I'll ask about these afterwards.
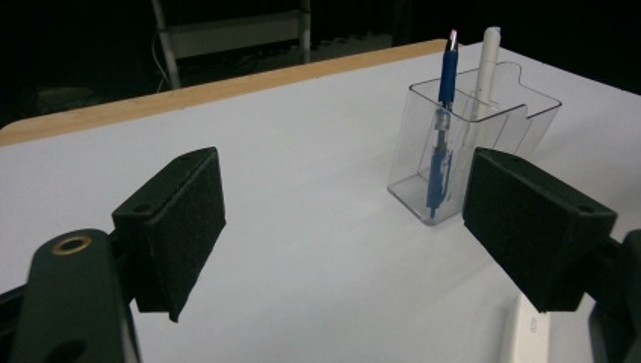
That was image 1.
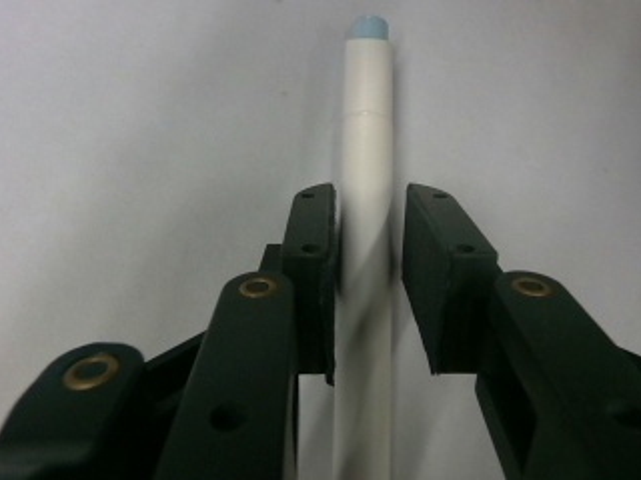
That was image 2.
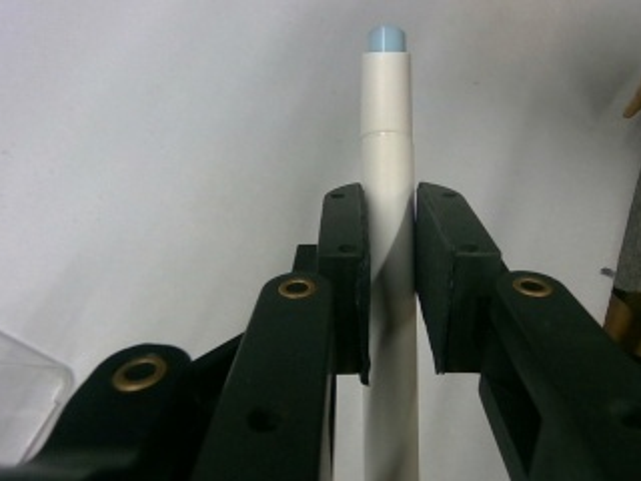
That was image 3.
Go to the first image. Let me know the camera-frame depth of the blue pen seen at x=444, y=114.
The blue pen seen at x=444, y=114 has a depth from the camera of 0.225 m.

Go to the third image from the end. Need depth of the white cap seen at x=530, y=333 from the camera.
The camera sees the white cap seen at x=530, y=333 at a depth of 0.191 m.

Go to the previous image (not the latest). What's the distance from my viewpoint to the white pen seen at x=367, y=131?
The white pen seen at x=367, y=131 lies at roughly 0.099 m from the camera.

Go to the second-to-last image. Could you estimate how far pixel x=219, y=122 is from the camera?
Pixel x=219, y=122 sits 0.118 m from the camera.

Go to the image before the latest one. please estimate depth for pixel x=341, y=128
The camera is separated from pixel x=341, y=128 by 0.116 m.

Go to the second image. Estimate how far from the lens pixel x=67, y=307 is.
The distance between the camera and pixel x=67, y=307 comes out to 0.110 m.

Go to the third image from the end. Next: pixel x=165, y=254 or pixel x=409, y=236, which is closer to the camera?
Of pixel x=409, y=236 and pixel x=165, y=254, the one nearer the lens is pixel x=165, y=254.

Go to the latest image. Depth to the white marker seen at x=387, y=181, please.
The z-distance from the camera to the white marker seen at x=387, y=181 is 0.094 m.

